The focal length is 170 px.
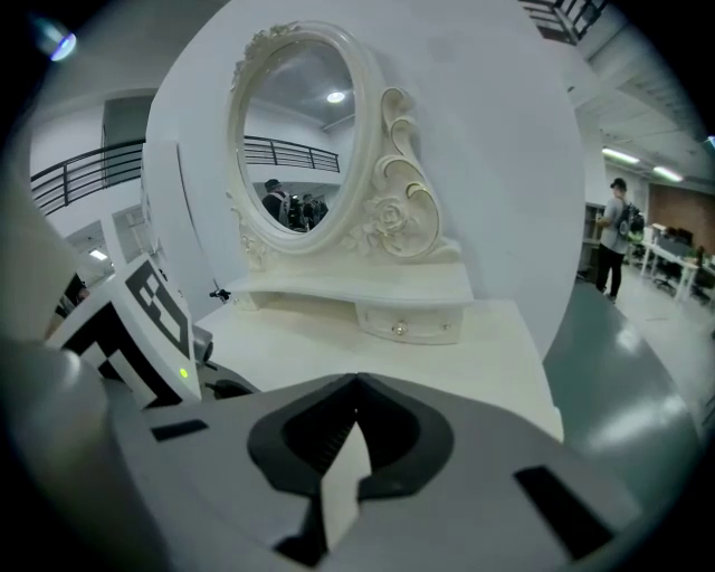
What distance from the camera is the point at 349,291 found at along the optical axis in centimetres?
27.6

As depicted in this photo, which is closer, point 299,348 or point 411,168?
point 411,168

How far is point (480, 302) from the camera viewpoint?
12.02 inches

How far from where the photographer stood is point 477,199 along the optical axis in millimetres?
243

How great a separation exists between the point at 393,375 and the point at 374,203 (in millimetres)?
295

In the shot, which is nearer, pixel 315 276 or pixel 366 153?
pixel 366 153

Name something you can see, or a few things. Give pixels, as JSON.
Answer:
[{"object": "oval carved mirror", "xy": [296, 145]}]

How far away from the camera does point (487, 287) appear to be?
299mm

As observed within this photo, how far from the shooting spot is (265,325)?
16.29 inches

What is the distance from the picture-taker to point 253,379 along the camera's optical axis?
0.251m

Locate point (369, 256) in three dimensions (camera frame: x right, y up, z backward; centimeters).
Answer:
(2.3, 7.3, -36.0)

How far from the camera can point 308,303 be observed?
18.81 inches

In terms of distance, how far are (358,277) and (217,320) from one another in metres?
0.570

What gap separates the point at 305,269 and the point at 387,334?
30.2 cm

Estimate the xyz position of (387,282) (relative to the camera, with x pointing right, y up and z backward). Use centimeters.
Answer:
(4.8, 1.3, -27.9)

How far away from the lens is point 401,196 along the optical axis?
27.2 centimetres

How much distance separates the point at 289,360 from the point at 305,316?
0.472 ft

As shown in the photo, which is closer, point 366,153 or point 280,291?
point 366,153
